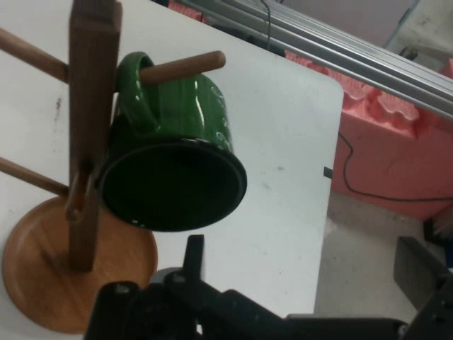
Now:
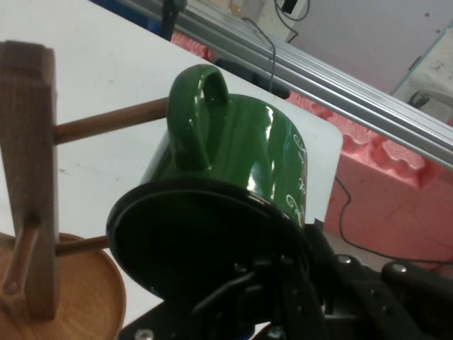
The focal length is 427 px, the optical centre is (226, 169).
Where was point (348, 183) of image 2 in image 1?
[349, 139]
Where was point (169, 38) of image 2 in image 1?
[167, 5]
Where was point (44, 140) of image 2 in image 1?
[109, 85]
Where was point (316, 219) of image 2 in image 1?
[324, 167]
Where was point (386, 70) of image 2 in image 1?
[378, 24]
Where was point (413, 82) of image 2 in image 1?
[401, 39]
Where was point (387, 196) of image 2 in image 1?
[385, 149]
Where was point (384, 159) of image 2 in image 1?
[380, 112]
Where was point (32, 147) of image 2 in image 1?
[97, 91]
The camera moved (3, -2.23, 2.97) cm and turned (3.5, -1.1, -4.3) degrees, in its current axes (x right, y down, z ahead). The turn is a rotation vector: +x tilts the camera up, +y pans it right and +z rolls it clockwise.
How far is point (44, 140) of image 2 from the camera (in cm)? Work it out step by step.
Same point in image 1: (109, 85)
Lens distortion: small
Without the rotation = (109, 85) rotated by (-3.5, 1.1, 4.3) degrees = (124, 104)
Disparity in x = 124 - 44 = 80 px
Pixels from centre = 124 - 226 = -102 px
Depth = (focal length · move right - pixels from centre · move ahead) / disparity = (427 · 3 - (-102) · 2.97) / 80 = (1281 - (-302.94)) / 80 = 1583.94 / 80 = 19.8 cm
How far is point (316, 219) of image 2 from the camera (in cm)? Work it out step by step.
Same point in image 1: (324, 167)
Lens distortion: small
Without the rotation = (324, 167) rotated by (-3.5, 1.1, 4.3) degrees = (332, 201)
Disparity in y = 201 - 219 = -18 px
Pixels from centre = 201 - 169 = 32 px
Depth = (focal length · move down - pixels from centre · move ahead) / disparity = (427 · (-2.23) - 32 · 2.97) / (-18) = (-952.21 - 95.04) / (-18) = -1047.25 / (-18) = 58.2 cm
